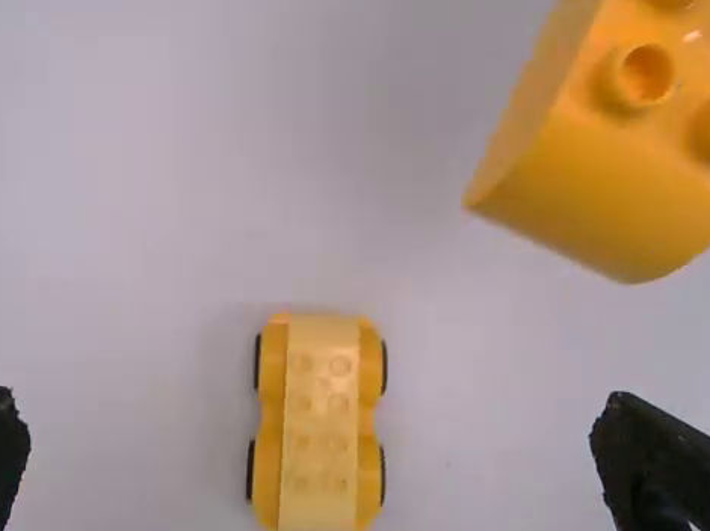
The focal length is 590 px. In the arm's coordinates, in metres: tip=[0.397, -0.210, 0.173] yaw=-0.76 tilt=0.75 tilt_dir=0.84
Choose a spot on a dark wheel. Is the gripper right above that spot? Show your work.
Dark wheel: pixel (250, 469)
Spot straight below the gripper: (318, 404)
Offset right in the image ~ -0.031 m
Offset up in the image ~ -0.028 m
Image right, in the arm's axes = (cos(yaw), sin(yaw)) = (cos(-0.76), sin(-0.76)) = (0.725, -0.689)
Image up, in the arm's axes = (-sin(yaw), cos(yaw)) = (0.689, 0.725)
Move = offset right * image right + offset up * image up = -0.031 * (0.725, -0.689) + (-0.028) * (0.689, 0.725) = (-0.042, 0.001) m
Goal = tip + move = (0.397, -0.210) + (-0.042, 0.001) = (0.355, -0.209) m
Length of the move = sqrt((-0.042)**2 + 0.001**2) = 0.042 m
Lined up (within 0.02 m)? 0.042 >= 0.02, so no
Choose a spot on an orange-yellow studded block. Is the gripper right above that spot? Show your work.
Orange-yellow studded block: pixel (632, 144)
Spot straight below the gripper: (318, 404)
Offset right in the image ~ 0.045 m
Offset up in the image ~ 0.037 m
Image right, in the arm's axes = (cos(yaw), sin(yaw)) = (cos(-0.76), sin(-0.76)) = (0.725, -0.689)
Image up, in the arm's axes = (-sin(yaw), cos(yaw)) = (0.689, 0.725)
Move = offset right * image right + offset up * image up = 0.045 * (0.725, -0.689) + 0.037 * (0.689, 0.725) = (0.058, -0.004) m
Goal = tip + move = (0.397, -0.210) + (0.058, -0.004) = (0.455, -0.214) m
Length of the move = sqrt(0.058**2 + (-0.004)**2) = 0.058 m
Lined up (within 0.02 m)? 0.058 >= 0.02, so no
